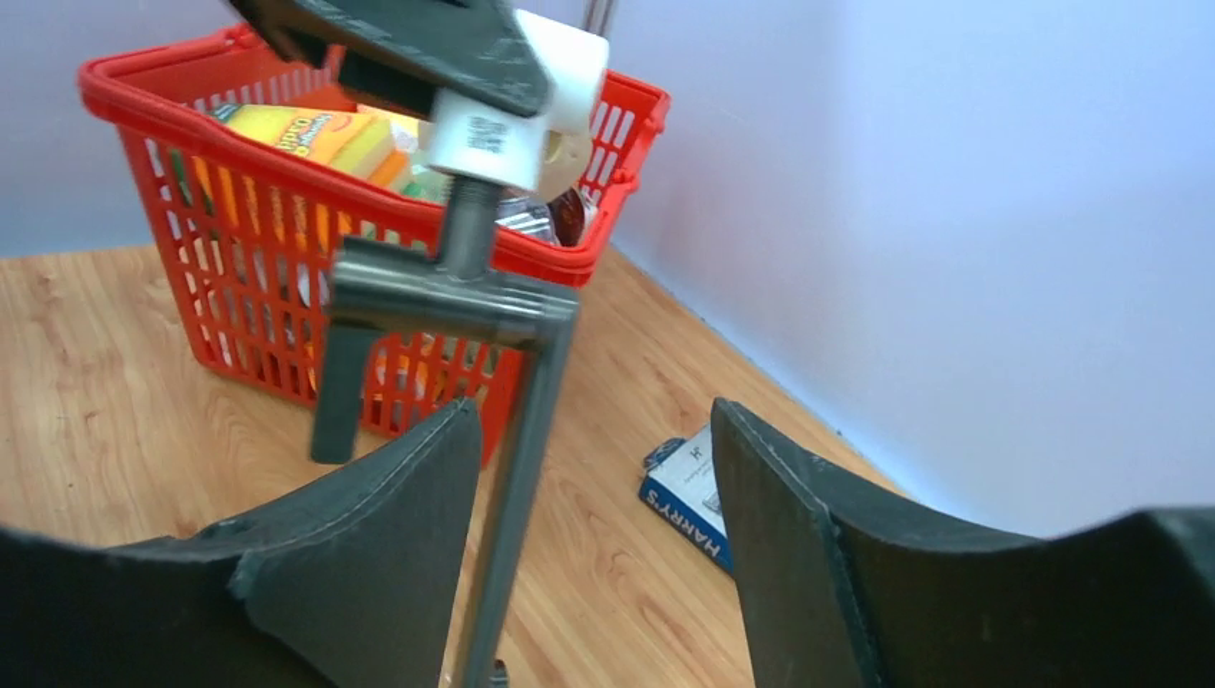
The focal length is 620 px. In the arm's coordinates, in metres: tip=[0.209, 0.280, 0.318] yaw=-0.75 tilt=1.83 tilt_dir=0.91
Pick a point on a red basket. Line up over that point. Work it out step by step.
Red basket: at (242, 271)
Where the gripper would land: below the picture
Offset right in the picture ≈ -0.204 m
Offset up in the picture ≈ 0.256 m
Picture right, in the arm's axes = (cos(yaw), sin(yaw)) = (cos(-0.75), sin(-0.75)) = (0.732, -0.682)
Picture up, in the arm's axes = (-sin(yaw), cos(yaw)) = (0.682, 0.732)
Move = offset right × picture right + offset up × picture up = -0.204 × (0.732, -0.682) + 0.256 × (0.682, 0.732) = (0.025, 0.327) m
New position = tip + move = (0.209, 0.280) + (0.025, 0.327) = (0.234, 0.607) m
Length of the move = √(0.025² + 0.327²) = 0.328 m
Already lined up (within 0.02 m)? 0.328 ≥ 0.02, so no
